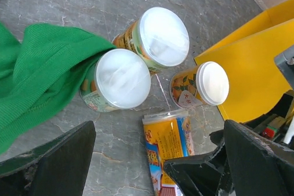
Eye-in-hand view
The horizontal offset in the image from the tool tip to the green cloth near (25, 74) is 0.132 m left.
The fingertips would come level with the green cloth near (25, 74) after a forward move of 0.080 m.
